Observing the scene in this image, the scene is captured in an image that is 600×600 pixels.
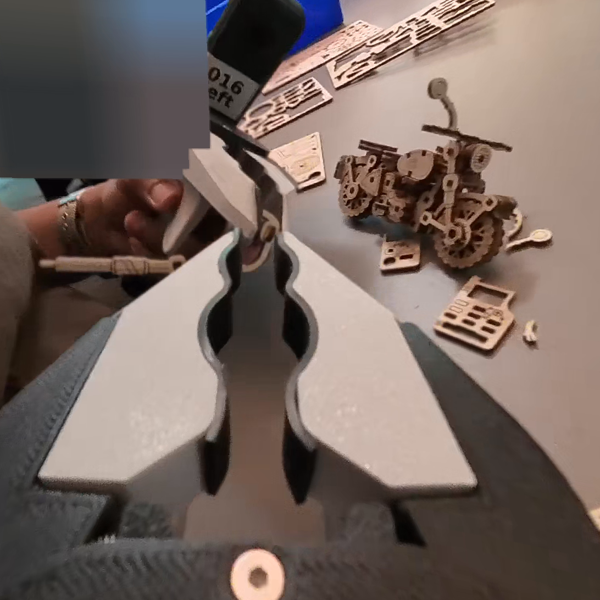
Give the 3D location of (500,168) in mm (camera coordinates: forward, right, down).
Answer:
(280, 122, -83)

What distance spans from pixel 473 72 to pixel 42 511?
1.407 ft

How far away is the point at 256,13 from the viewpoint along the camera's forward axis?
0.802 feet

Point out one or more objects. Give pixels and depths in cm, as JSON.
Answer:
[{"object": "long wooden shaft", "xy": [110, 265], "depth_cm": 27.1}, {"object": "part-built wooden motorcycle", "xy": [430, 197], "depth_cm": 24.3}]

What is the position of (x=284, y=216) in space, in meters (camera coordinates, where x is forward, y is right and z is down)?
(0.186, -0.008, -0.036)

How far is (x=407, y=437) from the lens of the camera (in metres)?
0.073

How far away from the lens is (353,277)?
263mm

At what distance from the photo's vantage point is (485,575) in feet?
0.192

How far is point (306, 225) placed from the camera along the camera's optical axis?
0.319 metres

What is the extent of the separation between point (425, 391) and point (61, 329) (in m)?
0.255

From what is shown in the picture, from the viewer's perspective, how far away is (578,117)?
0.938 feet

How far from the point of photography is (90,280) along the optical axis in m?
0.338

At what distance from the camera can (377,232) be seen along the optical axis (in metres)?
0.285
